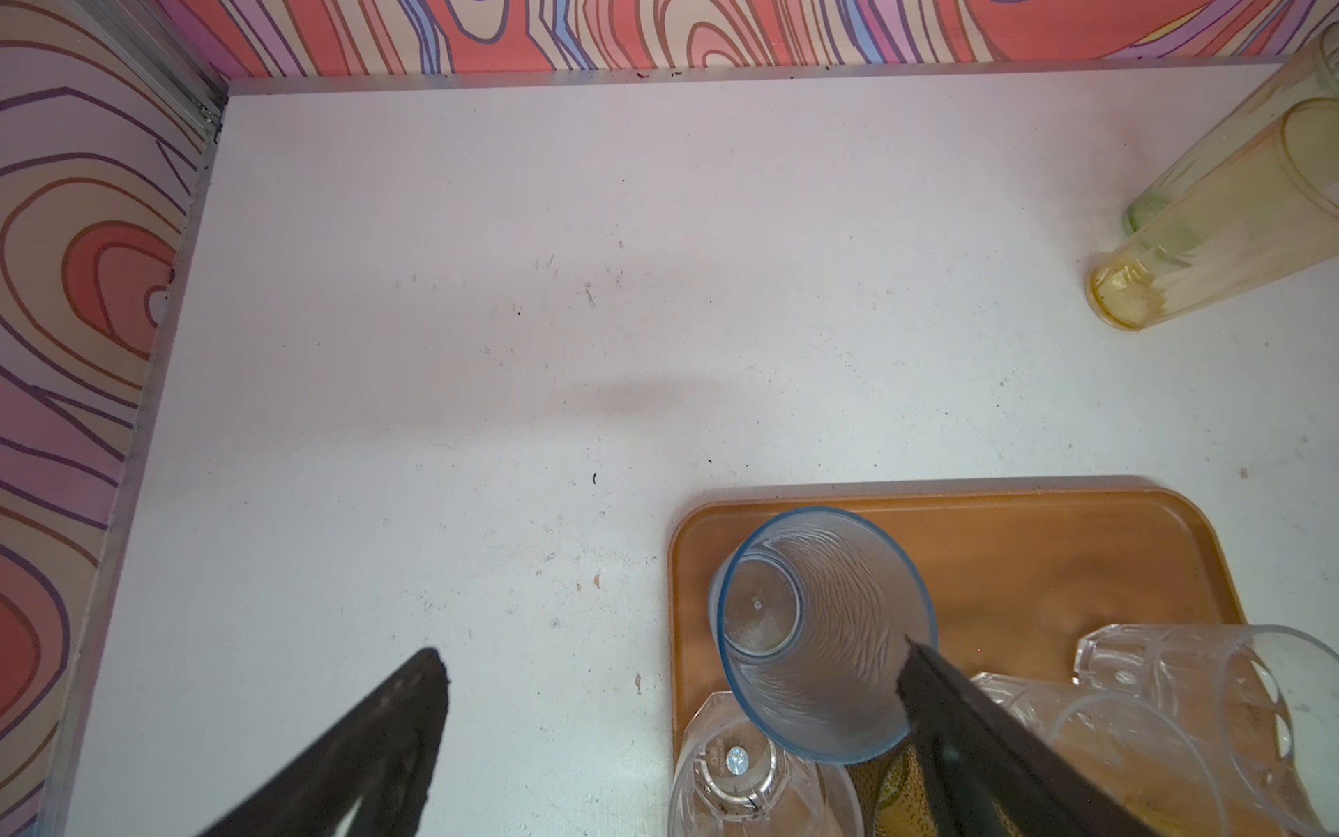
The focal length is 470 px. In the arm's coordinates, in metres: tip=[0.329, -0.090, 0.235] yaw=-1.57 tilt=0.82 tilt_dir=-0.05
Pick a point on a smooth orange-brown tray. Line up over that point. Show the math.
Smooth orange-brown tray: at (1039, 565)
Going straight down, the gripper lands at: (651, 624)
Gap right in the picture ≈ 0.266 m
Gap up in the picture ≈ 0.031 m
Picture right, in the arm's axes = (cos(yaw), sin(yaw)) = (cos(-1.57), sin(-1.57)) = (0.001, -1.000)
Picture up, in the arm's axes = (-sin(yaw), cos(yaw)) = (1.000, 0.001)
Move = gap right × picture right + gap up × picture up = 0.266 × (0.001, -1.000) + 0.031 × (1.000, 0.001) = (0.031, -0.266) m
Goal = tip + move = (0.329, -0.090) + (0.031, -0.266) = (0.360, -0.356) m
Distance to move = √(0.031² + (-0.266)²) = 0.268 m
Lined up already (within 0.02 m)? 0.268 ≥ 0.02, so no
